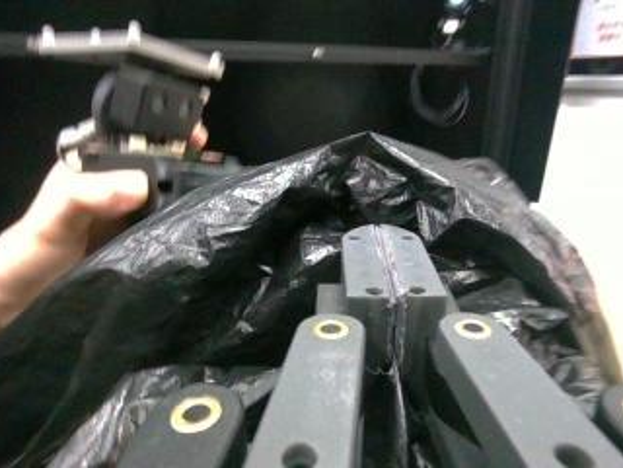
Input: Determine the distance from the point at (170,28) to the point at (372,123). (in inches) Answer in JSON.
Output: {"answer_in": 28.0}
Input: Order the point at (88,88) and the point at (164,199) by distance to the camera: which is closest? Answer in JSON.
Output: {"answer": "point at (164,199)"}
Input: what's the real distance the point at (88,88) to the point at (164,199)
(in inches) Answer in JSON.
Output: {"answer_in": 46.1}
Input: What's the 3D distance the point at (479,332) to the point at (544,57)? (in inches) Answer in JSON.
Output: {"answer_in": 63.9}
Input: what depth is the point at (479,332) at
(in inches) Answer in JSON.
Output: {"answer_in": 2.9}
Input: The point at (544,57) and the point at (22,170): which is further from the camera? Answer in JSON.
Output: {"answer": "point at (544,57)"}
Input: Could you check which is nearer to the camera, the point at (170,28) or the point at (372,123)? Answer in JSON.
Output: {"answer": "point at (170,28)"}
